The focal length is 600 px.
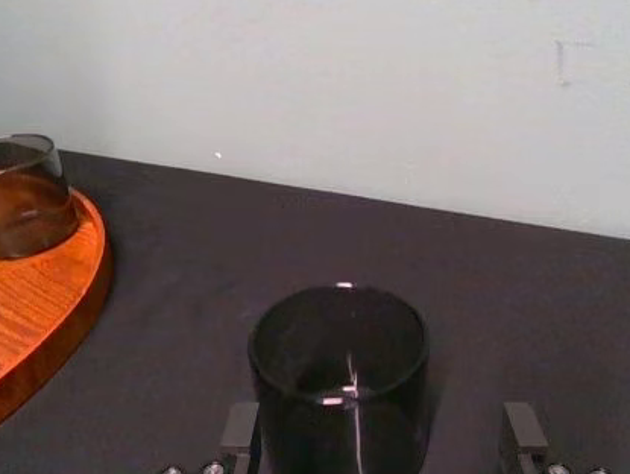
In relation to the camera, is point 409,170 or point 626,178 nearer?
point 626,178

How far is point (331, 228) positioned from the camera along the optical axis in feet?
1.334

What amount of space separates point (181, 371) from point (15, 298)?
128mm

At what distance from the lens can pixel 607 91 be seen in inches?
13.43

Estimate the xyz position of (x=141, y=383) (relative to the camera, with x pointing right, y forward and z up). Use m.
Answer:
(-0.082, 0.290, -0.070)

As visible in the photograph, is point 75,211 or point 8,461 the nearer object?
point 8,461

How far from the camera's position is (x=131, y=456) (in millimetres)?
252

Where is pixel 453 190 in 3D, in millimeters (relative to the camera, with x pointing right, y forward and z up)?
(98, 417, 33)

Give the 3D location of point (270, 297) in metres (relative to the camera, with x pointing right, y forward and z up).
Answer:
(-0.024, 0.343, -0.034)

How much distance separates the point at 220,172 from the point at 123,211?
0.089 m

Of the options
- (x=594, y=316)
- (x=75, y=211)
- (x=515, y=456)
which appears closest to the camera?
(x=515, y=456)

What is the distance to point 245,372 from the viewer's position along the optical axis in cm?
29.0

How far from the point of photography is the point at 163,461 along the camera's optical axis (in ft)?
0.815

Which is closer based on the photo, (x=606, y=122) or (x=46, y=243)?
(x=606, y=122)

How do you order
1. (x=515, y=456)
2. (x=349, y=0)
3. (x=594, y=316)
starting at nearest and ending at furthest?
(x=515, y=456) < (x=594, y=316) < (x=349, y=0)

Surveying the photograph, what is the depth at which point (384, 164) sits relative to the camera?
43.2 cm

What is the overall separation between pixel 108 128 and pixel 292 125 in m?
0.186

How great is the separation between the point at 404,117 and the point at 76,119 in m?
0.312

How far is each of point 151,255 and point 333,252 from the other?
117 mm

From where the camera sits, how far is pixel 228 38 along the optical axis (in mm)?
442

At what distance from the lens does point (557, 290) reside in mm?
325

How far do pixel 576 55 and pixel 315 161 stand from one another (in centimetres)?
19.9

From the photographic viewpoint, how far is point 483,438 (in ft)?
0.795
